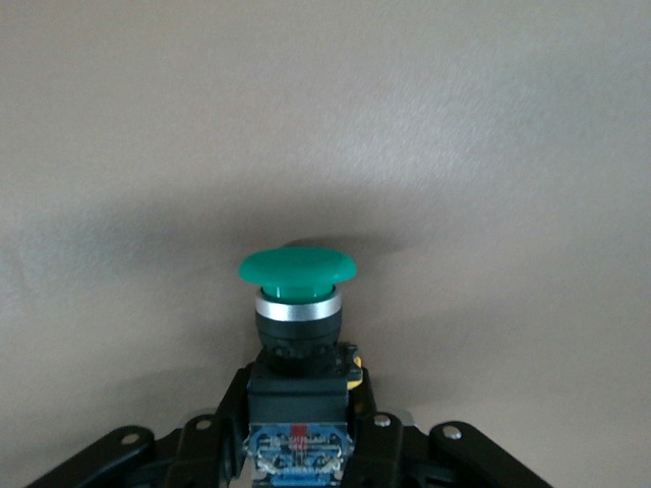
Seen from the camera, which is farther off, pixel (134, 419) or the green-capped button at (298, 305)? pixel (134, 419)
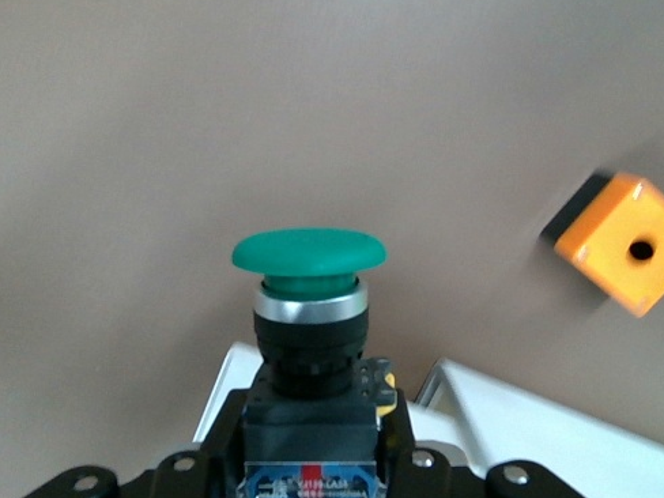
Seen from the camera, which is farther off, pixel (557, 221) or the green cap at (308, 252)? pixel (557, 221)
